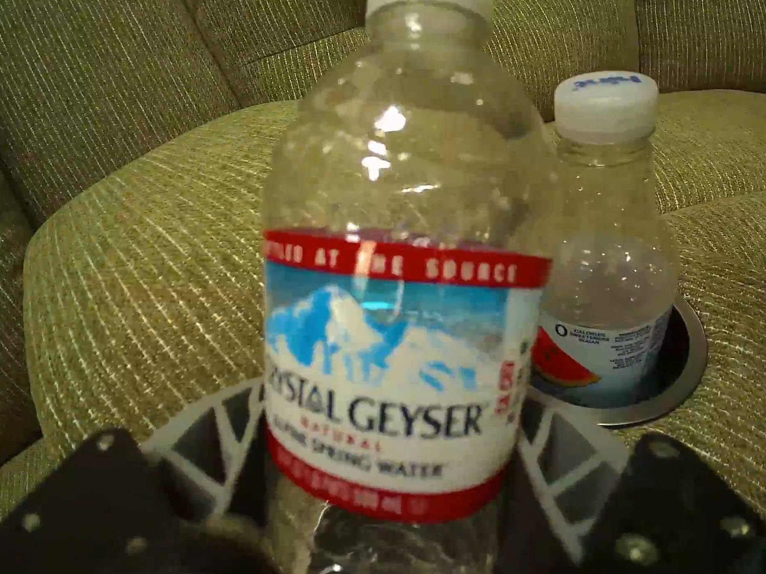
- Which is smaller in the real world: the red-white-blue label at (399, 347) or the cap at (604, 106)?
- the cap
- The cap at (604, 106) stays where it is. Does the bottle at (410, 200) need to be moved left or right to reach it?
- right
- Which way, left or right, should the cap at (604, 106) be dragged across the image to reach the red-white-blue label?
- left
